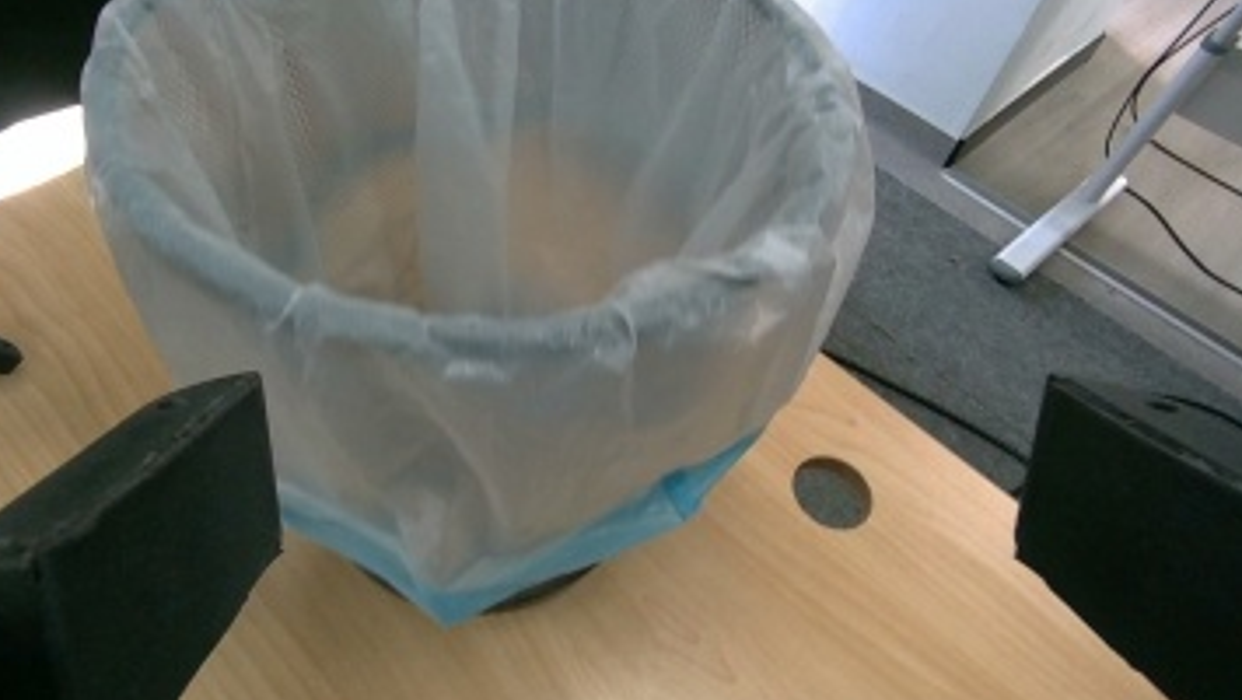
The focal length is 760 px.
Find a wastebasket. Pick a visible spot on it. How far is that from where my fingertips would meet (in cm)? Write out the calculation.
Where the fingertips would meet: pixel (636, 397), depth ≈ 11.2 cm
Wastebasket: pixel (481, 159), depth ≈ 35.6 cm
Forward = object depth - fingertip depth = 35.6 - 11.2 = 24.4 cm
Right of the fingertips ≈ -5.3 cm
Down from the fingertips ≈ -9.7 cm
Straight-line distance = √(forward² + right² + down²) = √(24.4² + (-5.3)² + (-9.7)²) = 26.8 cm
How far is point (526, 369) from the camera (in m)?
0.179
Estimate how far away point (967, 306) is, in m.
1.453
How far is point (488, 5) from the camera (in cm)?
32.4
